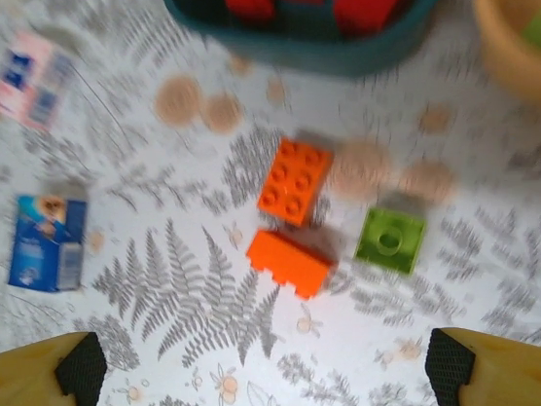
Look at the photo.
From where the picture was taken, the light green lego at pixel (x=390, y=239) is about 210 millimetres away.
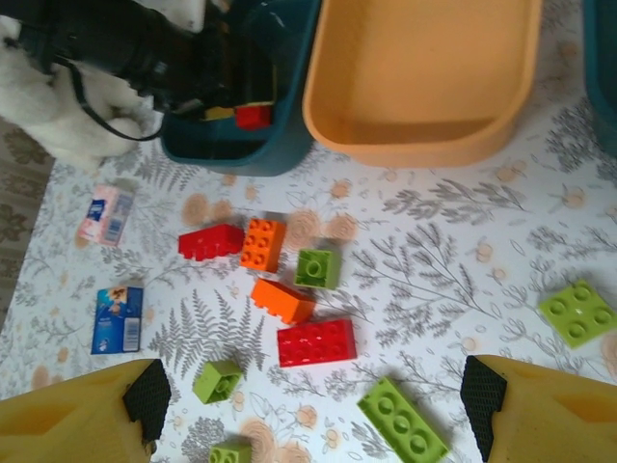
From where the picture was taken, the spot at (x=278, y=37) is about 431 millimetres away.
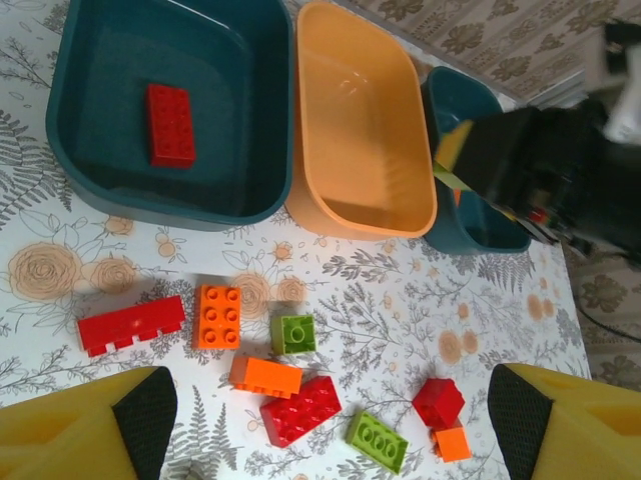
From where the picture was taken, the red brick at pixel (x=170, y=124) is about 312 millimetres away.
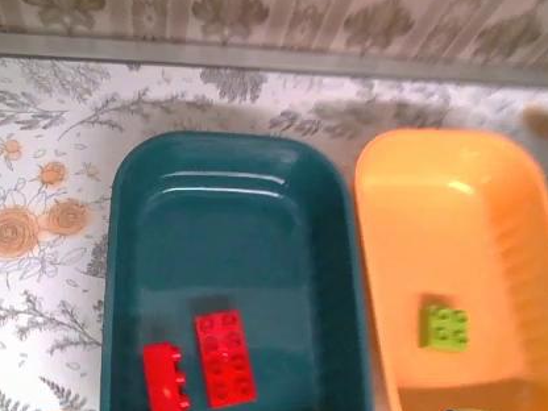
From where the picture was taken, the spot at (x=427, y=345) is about 389 millimetres away.
